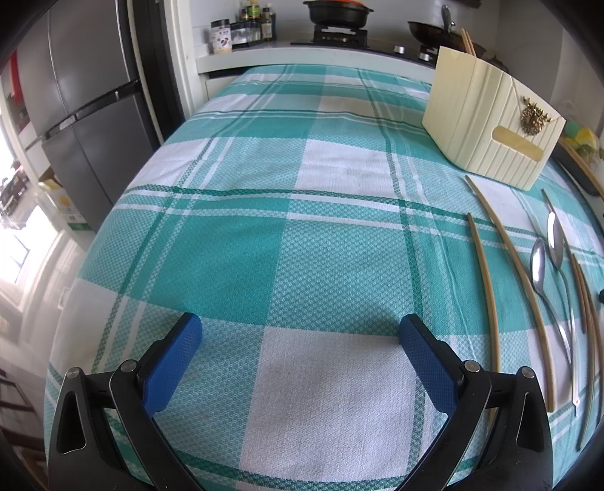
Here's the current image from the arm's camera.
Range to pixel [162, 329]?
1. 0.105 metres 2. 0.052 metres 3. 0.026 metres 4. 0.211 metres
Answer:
1. 0.105 metres
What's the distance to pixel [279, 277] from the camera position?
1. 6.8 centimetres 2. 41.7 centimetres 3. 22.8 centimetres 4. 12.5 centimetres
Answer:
4. 12.5 centimetres
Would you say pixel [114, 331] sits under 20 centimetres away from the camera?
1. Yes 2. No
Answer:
1. Yes
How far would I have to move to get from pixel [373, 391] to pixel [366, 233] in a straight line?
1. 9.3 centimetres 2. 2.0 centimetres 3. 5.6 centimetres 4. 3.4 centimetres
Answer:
1. 9.3 centimetres
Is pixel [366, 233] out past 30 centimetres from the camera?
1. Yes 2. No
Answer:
2. No
